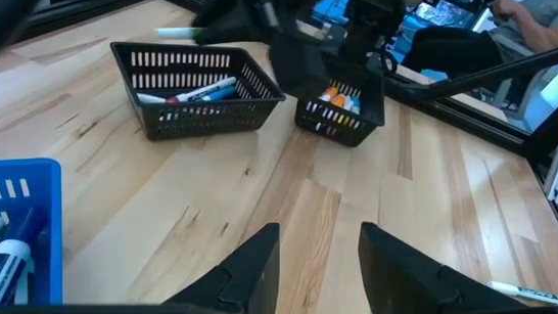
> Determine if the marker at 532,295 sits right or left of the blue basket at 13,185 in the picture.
right
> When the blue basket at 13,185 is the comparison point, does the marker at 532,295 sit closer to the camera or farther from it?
farther
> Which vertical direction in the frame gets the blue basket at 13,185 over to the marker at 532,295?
down
